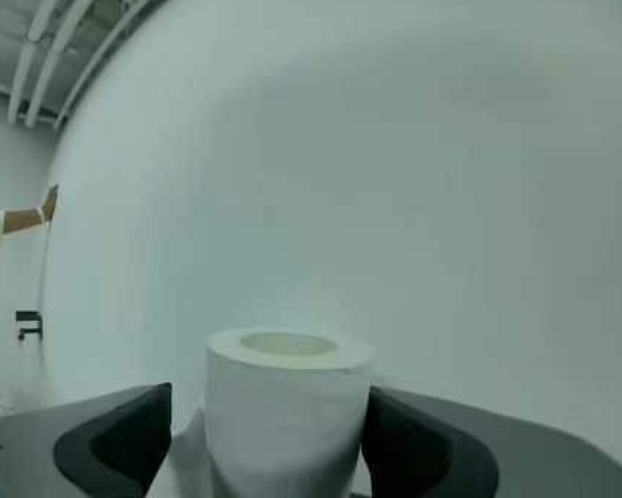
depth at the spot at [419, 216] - 112 mm
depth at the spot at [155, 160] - 210 mm
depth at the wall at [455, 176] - 110 mm
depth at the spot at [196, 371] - 133 mm
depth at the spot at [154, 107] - 250 mm
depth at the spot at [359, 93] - 139 mm
